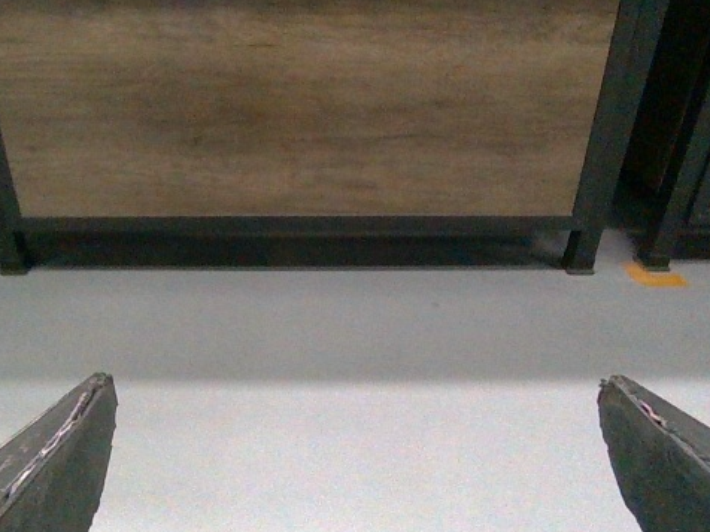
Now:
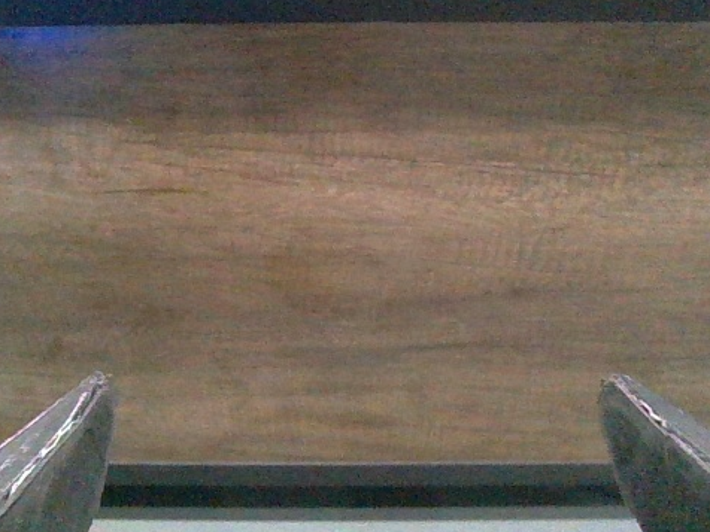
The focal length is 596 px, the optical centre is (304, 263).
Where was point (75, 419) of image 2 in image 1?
on the gripper
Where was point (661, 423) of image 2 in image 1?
on the gripper
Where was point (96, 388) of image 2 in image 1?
on the gripper
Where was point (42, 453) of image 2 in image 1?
on the gripper
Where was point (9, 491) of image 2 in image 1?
on the gripper
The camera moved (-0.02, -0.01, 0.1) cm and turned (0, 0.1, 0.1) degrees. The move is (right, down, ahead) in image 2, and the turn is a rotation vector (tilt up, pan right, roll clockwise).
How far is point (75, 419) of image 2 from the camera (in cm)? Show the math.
Match in image 1: it moves with the camera, so can't triangulate
Depth ≈ 8.4 cm
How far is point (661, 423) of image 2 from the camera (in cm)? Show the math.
Match in image 1: it moves with the camera, so can't triangulate
Depth ≈ 8.4 cm
